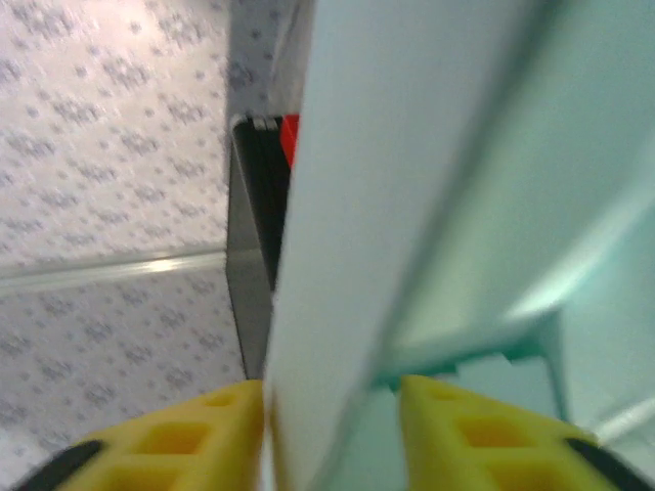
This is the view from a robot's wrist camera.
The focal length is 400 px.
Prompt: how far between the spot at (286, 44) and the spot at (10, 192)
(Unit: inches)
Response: About 18.4 in.

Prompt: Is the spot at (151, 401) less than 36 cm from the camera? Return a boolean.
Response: False

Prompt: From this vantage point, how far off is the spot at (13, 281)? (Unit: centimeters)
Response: About 72.6 cm.

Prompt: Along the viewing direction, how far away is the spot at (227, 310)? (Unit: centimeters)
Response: About 81.2 cm.

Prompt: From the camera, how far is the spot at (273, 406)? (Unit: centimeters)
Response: About 8.9 cm.

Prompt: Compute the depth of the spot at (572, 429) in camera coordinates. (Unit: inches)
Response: About 2.6 in.

